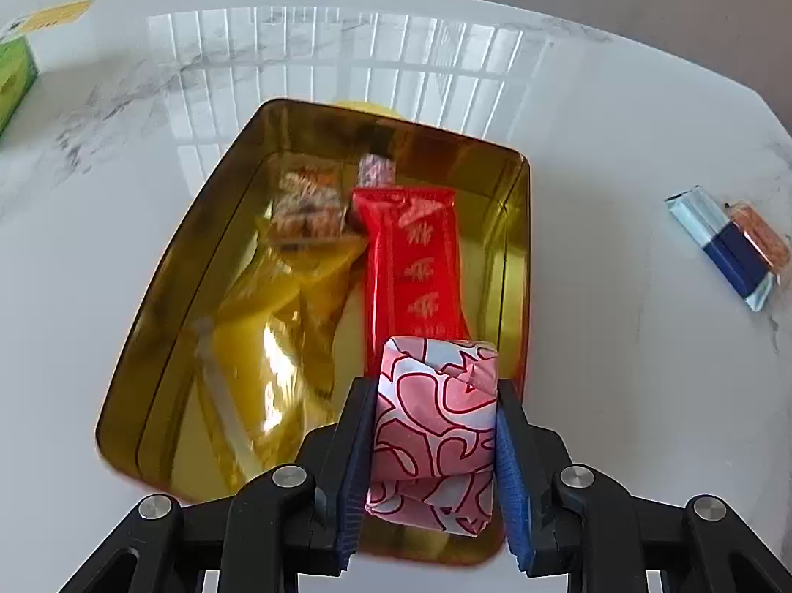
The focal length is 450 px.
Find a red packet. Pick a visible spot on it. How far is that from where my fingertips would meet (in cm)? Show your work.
Where the fingertips would meet: at (428, 390), depth ≈ 13.1 cm
Red packet: at (413, 258), depth ≈ 24.3 cm
Forward = object depth - fingertip depth = 24.3 - 13.1 = 11.2 cm
Right of the fingertips ≈ -0.8 cm
Down from the fingertips ≈ -4.3 cm
Distance = sqrt(forward^2 + right^2 + down^2) = sqrt(11.2^2 + (-0.8)^2 + (-4.3)^2) = 12.0 cm
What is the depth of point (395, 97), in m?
0.368
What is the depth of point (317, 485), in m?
0.073
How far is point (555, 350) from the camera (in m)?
0.264
